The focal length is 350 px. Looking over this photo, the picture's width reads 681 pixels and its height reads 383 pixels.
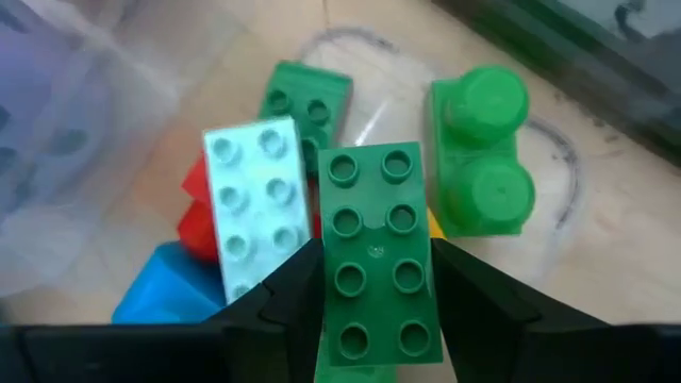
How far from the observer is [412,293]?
0.095 m

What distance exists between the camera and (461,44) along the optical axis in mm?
156

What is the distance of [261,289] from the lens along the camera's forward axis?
7.0 centimetres

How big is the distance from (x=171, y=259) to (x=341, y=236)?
71 millimetres

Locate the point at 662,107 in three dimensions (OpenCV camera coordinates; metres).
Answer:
(0.127, -0.034, 0.135)

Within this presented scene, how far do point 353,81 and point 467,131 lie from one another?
0.060 metres

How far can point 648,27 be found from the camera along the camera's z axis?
13.6cm

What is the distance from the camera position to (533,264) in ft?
0.493

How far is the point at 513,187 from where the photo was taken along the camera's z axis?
0.376 ft

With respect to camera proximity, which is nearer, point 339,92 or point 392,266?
point 392,266

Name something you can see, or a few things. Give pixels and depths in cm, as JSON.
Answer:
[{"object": "dark green eight-stud brick", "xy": [371, 202], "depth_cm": 10.1}]

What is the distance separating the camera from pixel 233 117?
0.535 feet

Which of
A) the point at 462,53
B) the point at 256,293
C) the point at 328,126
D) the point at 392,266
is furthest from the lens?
the point at 462,53

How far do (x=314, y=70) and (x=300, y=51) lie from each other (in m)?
0.029

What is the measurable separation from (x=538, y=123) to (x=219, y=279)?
0.489 ft

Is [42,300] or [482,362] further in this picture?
[42,300]

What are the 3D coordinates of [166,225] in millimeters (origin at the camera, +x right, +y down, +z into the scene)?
(-84, 15, 163)

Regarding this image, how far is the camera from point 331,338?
0.308 feet
